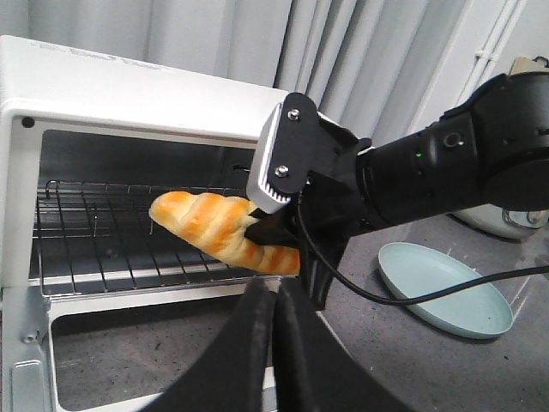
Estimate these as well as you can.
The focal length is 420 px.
[request] How far off is the orange-and-cream striped croissant-shaped bread from the hand's fingertips?
[reply] 9.8 in
